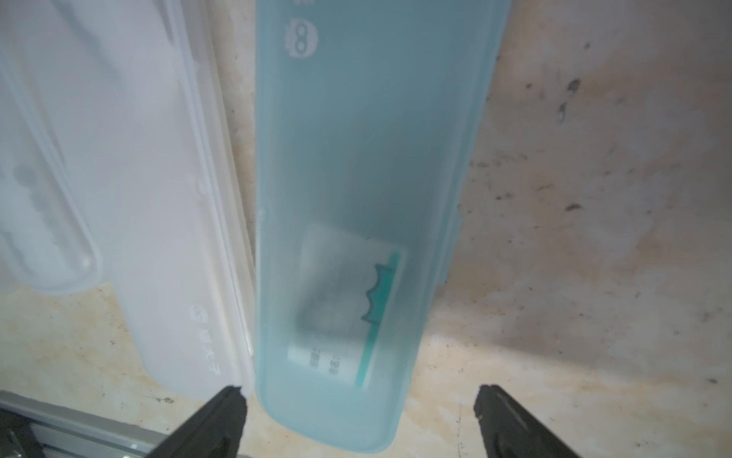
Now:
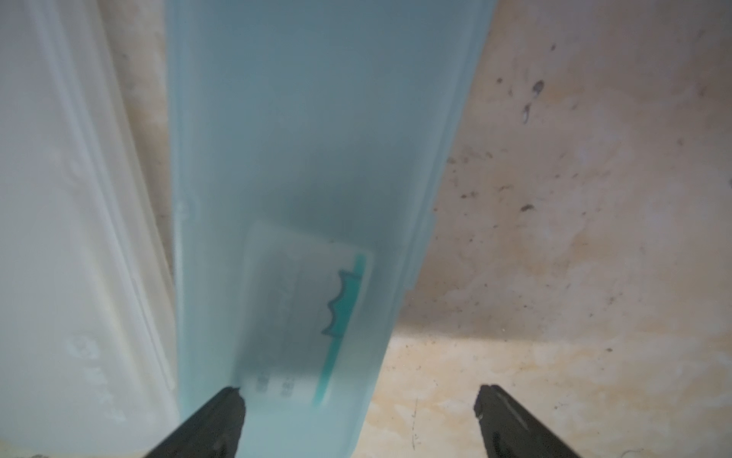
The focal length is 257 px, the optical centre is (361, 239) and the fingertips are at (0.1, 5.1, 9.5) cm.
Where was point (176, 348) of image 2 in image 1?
[254, 323]
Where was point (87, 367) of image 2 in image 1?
[200, 328]
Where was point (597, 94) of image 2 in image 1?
[643, 87]
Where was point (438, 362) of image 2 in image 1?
[482, 367]
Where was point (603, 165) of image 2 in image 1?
[668, 158]
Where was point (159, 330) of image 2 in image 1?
[244, 306]
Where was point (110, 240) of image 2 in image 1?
[217, 237]
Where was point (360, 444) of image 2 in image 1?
[401, 438]
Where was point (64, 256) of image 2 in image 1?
[191, 247]
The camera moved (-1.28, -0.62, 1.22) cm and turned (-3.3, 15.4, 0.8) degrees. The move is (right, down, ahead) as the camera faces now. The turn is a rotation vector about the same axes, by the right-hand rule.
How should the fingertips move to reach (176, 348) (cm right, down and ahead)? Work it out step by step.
Same point in image 1: (254, 323)
Lens distortion: small
Corrected for the turn = (254, 323) rotated by (3.3, -15.4, -0.8) degrees = (165, 322)
Disparity in y = 322 − 348 = -26 px
Pixels from centre = 322 − 239 = 83 px
Depth = (focal length × move down − pixels from centre × move ahead) ÷ disparity = (257 × (-0.62) − 83 × 1.22) ÷ (-26) = (-159.34 − 101.26) ÷ (-26) = -260.6 ÷ (-26) = 10.0 cm
Right of the camera ≈ -7.2 cm
Down from the camera ≈ 3.9 cm
Offset = (right, down, depth) − fingertips = (-7.2, 3.9, 10.0) − (0.1, 5.1, 9.5) = (-7.3, -1.2, 0.5) cm
If I closed now, would that point be between the fingertips? no
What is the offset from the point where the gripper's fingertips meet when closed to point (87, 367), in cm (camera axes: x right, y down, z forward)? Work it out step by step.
Same point in image 1: (200, 328)
Lens distortion: small
Corrected for the turn = (200, 328) rotated by (3.3, -15.4, -0.8) degrees = (88, 335)
Disparity in y = 335 − 367 = -32 px
Pixels from centre = 335 − 239 = 96 px
Depth = (focal length × move down − pixels from centre × move ahead) ÷ disparity = (257 × (-0.62) − 96 × 1.22) ÷ (-32) = (-159.34 − 117.12) ÷ (-32) = -276.46 ÷ (-32) = 8.6 cm
Right of the camera ≈ -9.3 cm
Down from the camera ≈ 4.0 cm
Offset = (right, down, depth) − fingertips = (-9.3, 4.0, 8.6) − (0.1, 5.1, 9.5) = (-9.4, -1.1, -0.9) cm
If I closed now, would that point be between the fingertips? no
